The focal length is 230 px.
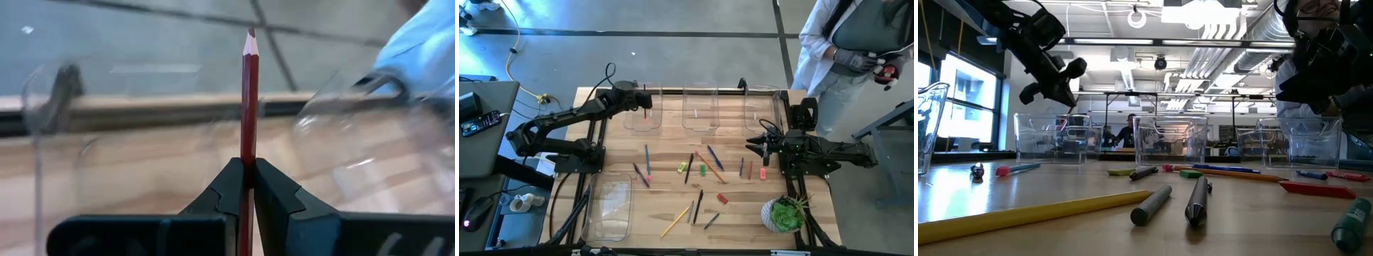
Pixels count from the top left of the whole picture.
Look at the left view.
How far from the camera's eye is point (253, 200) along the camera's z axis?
9.9 cm

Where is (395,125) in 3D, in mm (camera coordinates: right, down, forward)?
(334, -9, 457)

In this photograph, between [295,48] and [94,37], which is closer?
[94,37]

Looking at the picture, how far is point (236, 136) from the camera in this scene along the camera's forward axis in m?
0.304

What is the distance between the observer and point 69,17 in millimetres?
1343

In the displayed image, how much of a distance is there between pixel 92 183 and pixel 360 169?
366 millimetres

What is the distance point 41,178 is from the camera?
206mm

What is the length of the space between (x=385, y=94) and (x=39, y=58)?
1.495 metres

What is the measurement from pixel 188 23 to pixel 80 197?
171.1cm

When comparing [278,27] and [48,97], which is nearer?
[48,97]

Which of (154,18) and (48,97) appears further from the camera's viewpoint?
(154,18)

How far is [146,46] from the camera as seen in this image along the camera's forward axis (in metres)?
1.451

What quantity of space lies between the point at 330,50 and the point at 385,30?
1304mm

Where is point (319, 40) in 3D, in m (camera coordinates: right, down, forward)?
(0.881, -0.876, 2.232)

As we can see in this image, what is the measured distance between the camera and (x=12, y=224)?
0.606 ft

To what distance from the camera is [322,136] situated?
0.364 m

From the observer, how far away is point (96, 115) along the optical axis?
0.750 ft
